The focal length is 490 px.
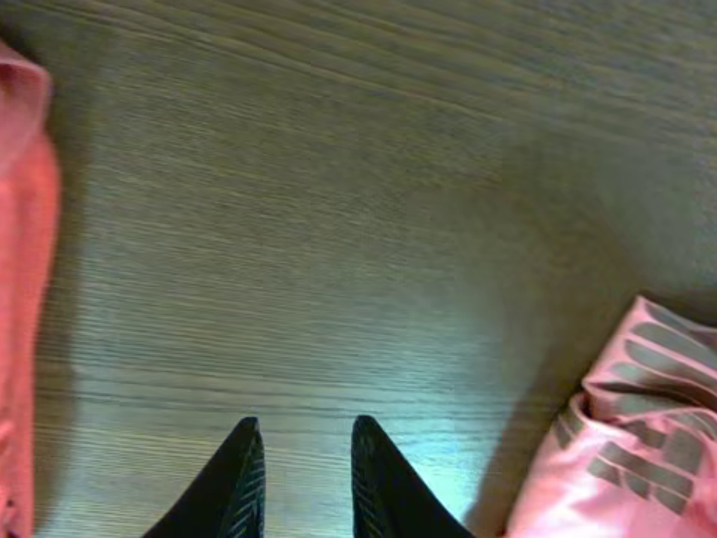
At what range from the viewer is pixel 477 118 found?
21.9 centimetres

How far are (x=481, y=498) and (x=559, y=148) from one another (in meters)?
0.194

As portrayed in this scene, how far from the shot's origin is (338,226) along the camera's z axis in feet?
0.719

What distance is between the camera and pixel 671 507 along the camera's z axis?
256 millimetres

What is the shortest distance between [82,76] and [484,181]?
175mm

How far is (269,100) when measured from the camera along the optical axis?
19.8 cm

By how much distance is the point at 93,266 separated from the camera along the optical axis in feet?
0.657

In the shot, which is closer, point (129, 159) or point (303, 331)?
point (129, 159)

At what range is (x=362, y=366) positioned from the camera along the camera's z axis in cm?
24.2

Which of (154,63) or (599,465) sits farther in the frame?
(599,465)

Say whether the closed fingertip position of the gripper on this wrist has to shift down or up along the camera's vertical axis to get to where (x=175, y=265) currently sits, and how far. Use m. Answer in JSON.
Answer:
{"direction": "up", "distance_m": 0.036}

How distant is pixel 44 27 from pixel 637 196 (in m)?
0.270

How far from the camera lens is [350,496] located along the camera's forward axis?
0.263 meters

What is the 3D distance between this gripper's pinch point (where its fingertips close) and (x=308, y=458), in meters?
0.169

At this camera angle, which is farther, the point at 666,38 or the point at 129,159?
the point at 666,38

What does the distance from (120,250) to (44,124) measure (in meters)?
0.058

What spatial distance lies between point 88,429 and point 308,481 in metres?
0.114

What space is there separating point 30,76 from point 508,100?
191 mm

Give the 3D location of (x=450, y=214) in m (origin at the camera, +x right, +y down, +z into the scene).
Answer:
(0.042, -0.025, 0.229)

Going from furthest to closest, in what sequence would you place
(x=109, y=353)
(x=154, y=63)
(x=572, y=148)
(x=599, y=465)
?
(x=599, y=465)
(x=572, y=148)
(x=109, y=353)
(x=154, y=63)

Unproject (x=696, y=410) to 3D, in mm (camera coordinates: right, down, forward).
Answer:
(167, 70, 256)

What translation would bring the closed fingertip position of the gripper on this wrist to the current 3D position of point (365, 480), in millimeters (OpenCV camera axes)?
(11, -1, -20)

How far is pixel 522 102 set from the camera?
0.221 metres

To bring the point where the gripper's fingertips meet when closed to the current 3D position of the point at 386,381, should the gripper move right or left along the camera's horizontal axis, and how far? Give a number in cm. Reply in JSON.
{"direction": "right", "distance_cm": 2.3}

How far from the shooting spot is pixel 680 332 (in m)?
0.268

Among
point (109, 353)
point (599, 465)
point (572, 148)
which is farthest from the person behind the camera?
point (599, 465)

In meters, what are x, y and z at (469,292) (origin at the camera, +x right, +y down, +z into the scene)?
(0.053, 0.011, 0.243)
